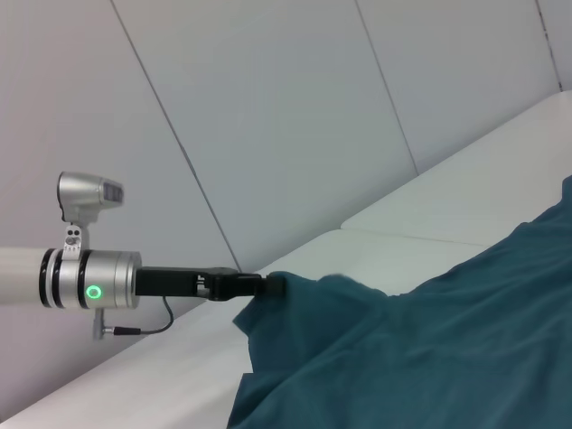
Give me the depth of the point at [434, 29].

39.3 in

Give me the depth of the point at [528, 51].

42.9 in

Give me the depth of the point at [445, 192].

33.1 in

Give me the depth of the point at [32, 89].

30.0 in

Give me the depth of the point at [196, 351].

26.9 in

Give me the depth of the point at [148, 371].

27.1 in

